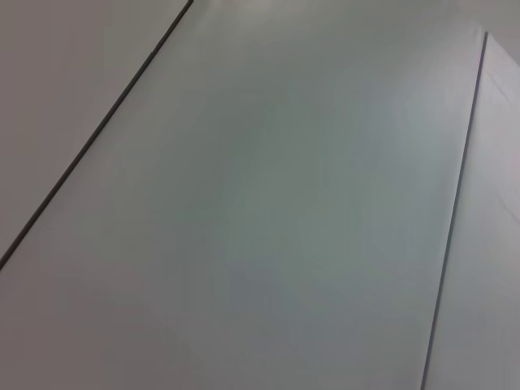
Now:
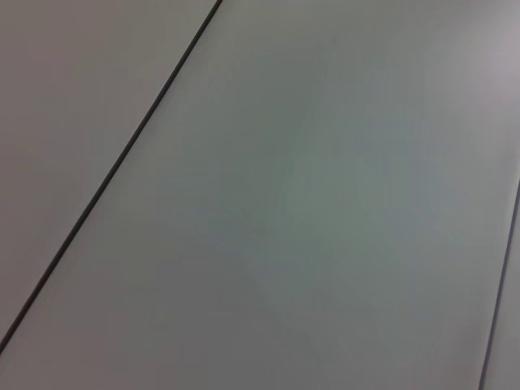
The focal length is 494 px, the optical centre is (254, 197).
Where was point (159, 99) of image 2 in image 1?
[93, 140]
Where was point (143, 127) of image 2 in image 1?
[74, 169]
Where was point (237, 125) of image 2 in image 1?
[175, 168]
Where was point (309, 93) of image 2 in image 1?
[248, 139]
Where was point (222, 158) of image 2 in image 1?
[157, 202]
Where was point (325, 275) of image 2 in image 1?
[261, 323]
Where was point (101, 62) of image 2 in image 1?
[31, 102]
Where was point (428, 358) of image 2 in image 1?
out of view
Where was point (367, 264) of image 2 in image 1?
[303, 310]
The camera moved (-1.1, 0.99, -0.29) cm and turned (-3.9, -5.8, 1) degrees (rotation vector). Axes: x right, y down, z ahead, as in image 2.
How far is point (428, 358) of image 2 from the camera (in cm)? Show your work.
Same point in image 1: out of view, so can't triangulate
Depth ≈ 45.1 cm
